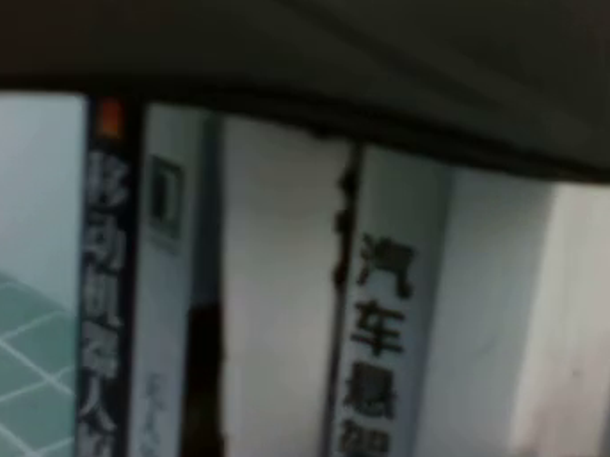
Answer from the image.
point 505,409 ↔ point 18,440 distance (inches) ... 16.6
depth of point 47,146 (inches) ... 23.7
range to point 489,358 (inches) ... 4.9
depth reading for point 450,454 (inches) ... 5.1
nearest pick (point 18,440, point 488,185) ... point 488,185
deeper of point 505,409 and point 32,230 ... point 32,230
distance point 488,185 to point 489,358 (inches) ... 0.8
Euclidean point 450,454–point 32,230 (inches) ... 21.0
